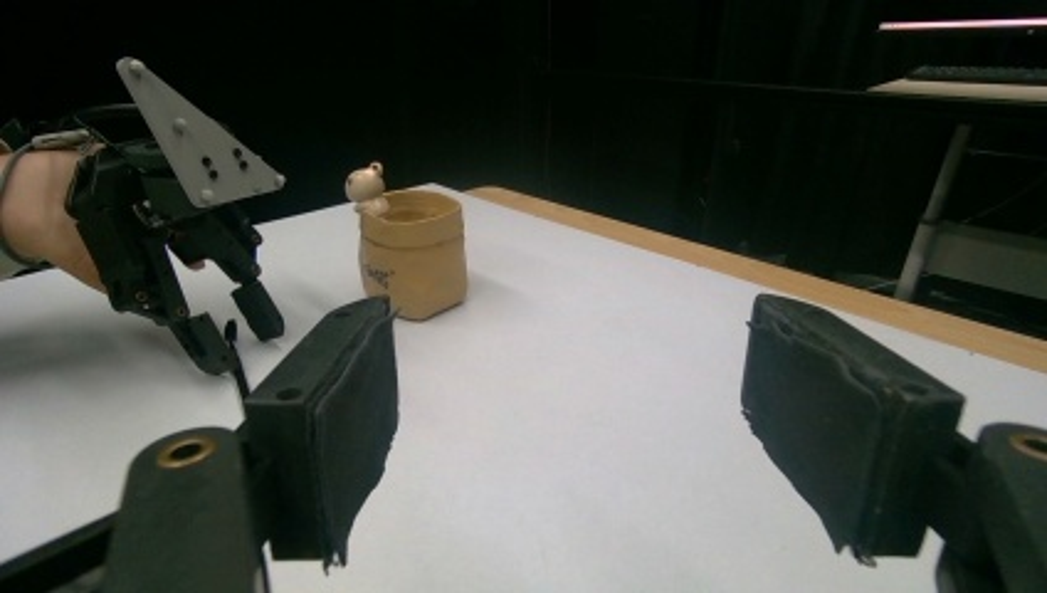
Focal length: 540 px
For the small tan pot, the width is 7.6 cm.
